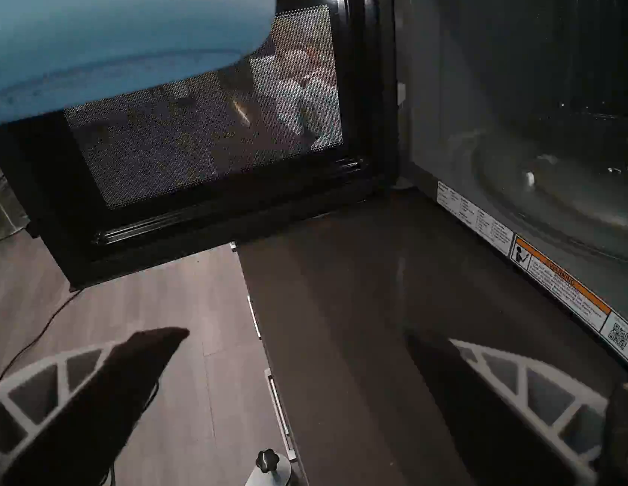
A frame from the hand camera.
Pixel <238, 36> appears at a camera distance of 3 in.
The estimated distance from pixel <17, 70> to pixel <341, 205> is 17 in.
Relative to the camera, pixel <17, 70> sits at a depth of 2 in.
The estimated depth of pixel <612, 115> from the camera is 18 in.
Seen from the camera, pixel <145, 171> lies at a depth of 14 in.
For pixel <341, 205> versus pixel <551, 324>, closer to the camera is pixel <551, 324>.
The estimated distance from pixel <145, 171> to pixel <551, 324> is 16 in.
